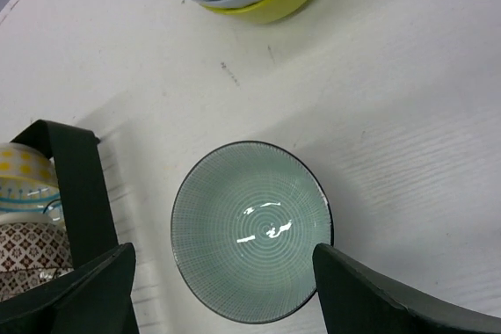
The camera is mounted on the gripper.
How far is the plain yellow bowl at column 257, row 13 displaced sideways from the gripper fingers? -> 22 mm right
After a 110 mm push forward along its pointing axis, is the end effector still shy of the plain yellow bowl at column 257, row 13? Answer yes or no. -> yes
